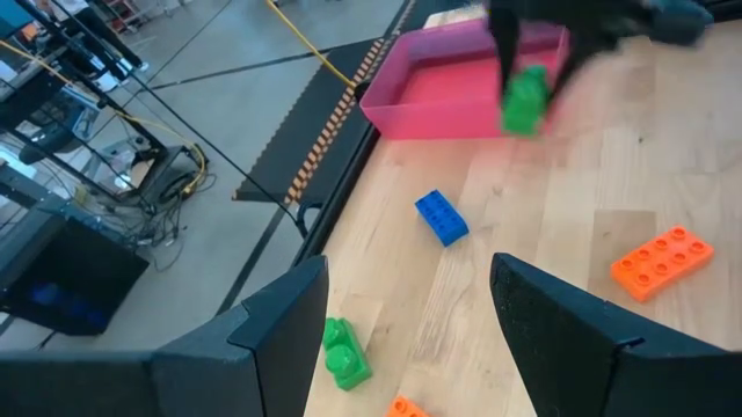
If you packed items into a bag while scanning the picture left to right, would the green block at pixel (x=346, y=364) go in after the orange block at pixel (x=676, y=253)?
No.
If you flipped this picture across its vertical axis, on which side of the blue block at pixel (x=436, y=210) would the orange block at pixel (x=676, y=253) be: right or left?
Left.
